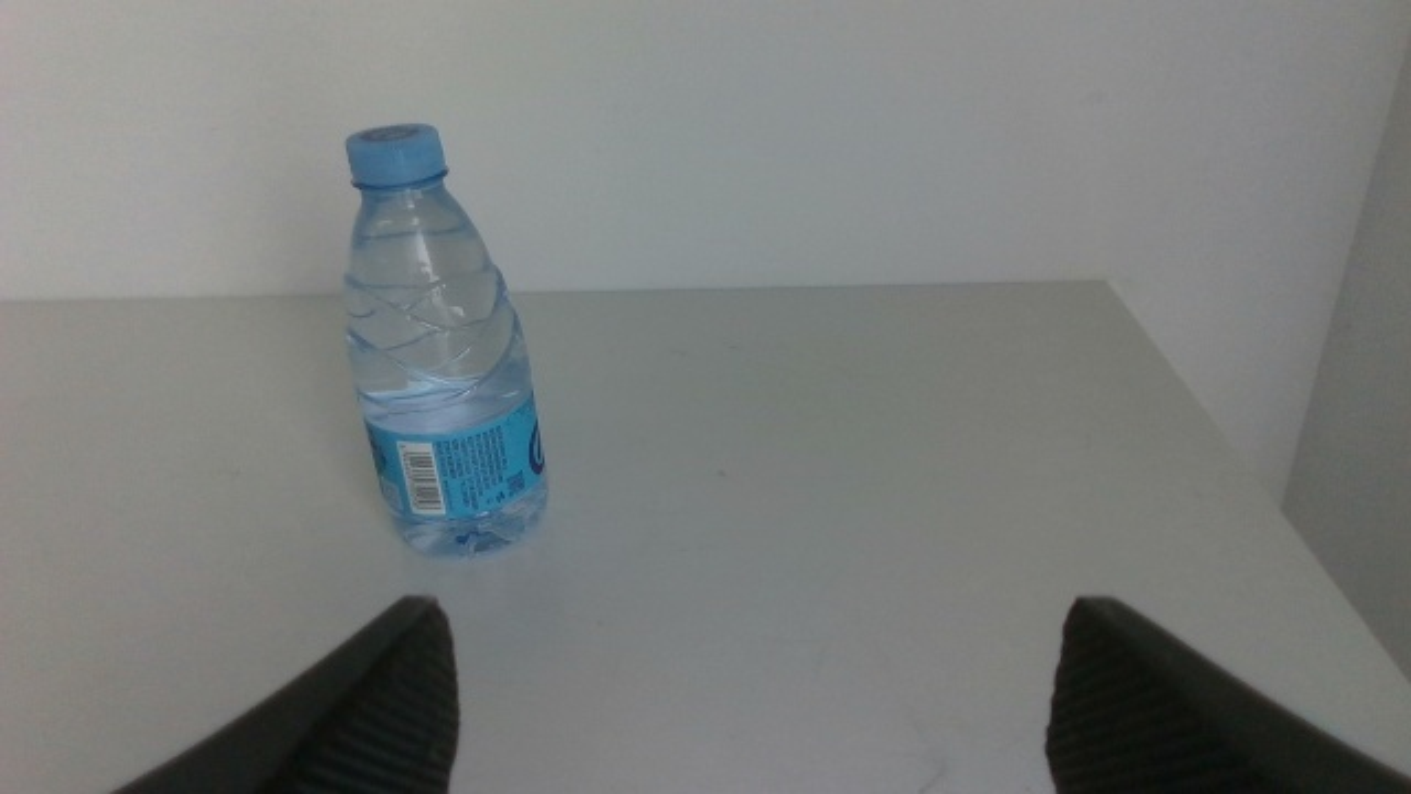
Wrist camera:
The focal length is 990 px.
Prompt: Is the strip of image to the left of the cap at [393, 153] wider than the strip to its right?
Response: no

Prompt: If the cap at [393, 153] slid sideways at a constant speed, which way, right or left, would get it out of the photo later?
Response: right

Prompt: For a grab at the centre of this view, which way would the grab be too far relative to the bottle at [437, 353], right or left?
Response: right

